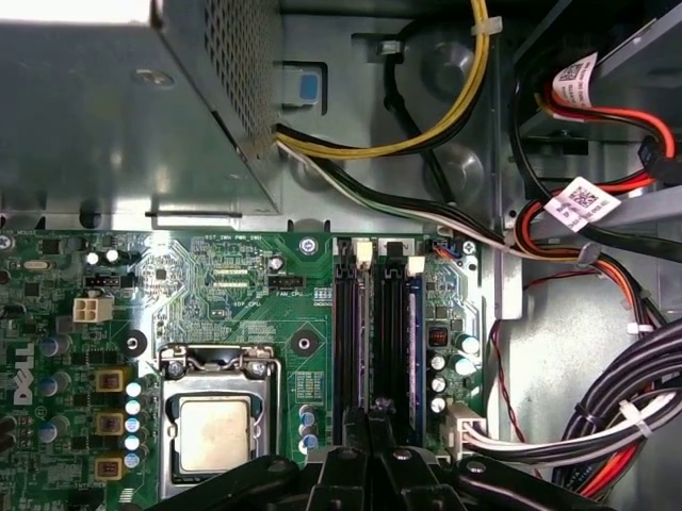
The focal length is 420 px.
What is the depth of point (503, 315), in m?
0.197
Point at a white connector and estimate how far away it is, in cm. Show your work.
Location: (460, 415)
Edge pixels: (448, 449), (470, 409)
Span in pixels = √((470 - 448)² + (449 - 409)²) = 46 px
Real span ≈ 1.9 cm
Depth = focal length × real span / span in pixels = 420 × 1.9 / 46 = 17.3 cm
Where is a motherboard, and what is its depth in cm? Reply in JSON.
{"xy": [168, 357], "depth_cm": 18.1}
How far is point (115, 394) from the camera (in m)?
0.180
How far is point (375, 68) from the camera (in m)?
0.205
